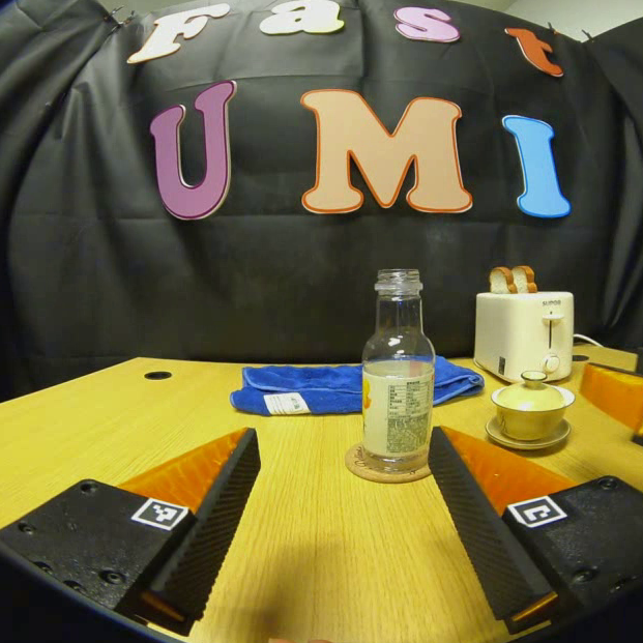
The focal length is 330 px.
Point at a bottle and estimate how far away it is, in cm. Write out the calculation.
Position in the image: (397, 377)
Edge pixels: (361, 371), (434, 371)
Size in the image = 434 - 361 = 73 px
True size ≈ 5.6 cm
Depth = focal length × true size / size in the image = 330 × 5.6 / 73 = 25.3 cm
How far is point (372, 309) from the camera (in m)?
0.657
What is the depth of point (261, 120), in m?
0.603
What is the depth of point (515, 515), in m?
0.061
